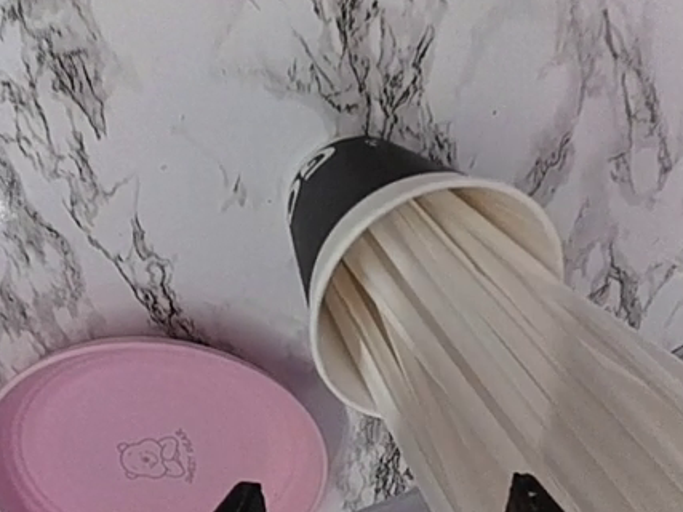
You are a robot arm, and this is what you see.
1. which of the pink plate at (139, 450) and the straw cup at (347, 210) does the camera see from farther away
the pink plate
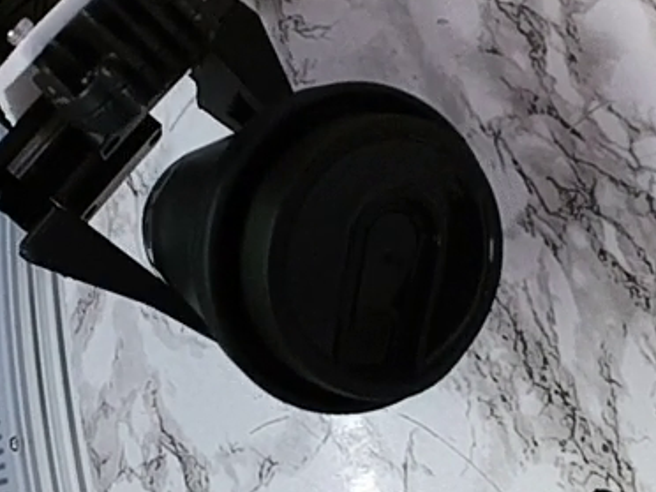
2. which of the surface at (561, 214) and the cup at (325, 242) does the camera see from farther away
the surface at (561, 214)
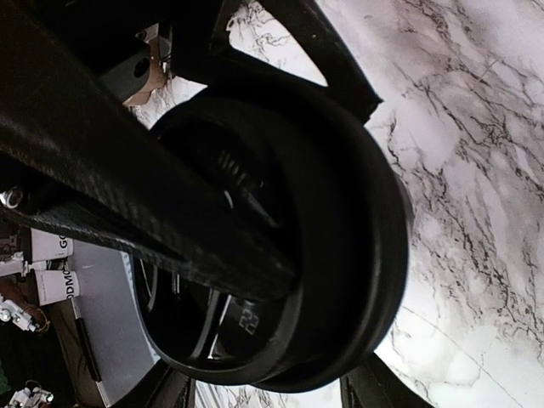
3. which of the surface at (448, 167) and the black lid at (340, 212) does the camera see from farther away
the surface at (448, 167)
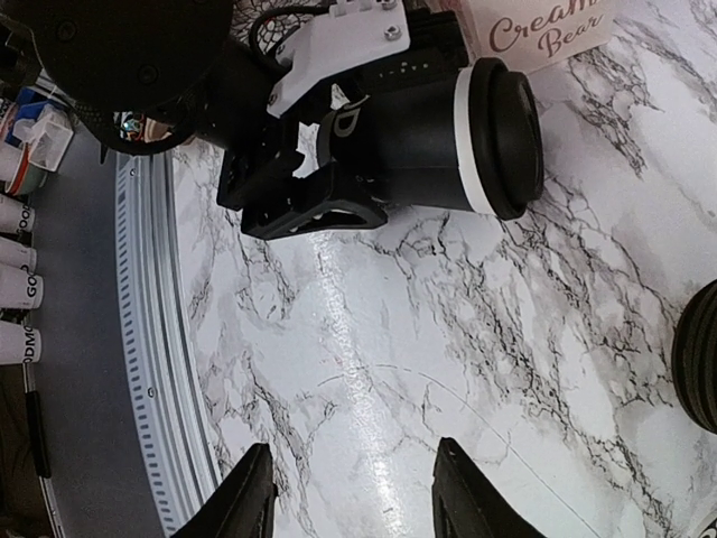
4. which of the takeout coffee cup at (426, 135) and the surface at (392, 20) does the camera see from farther away
the takeout coffee cup at (426, 135)
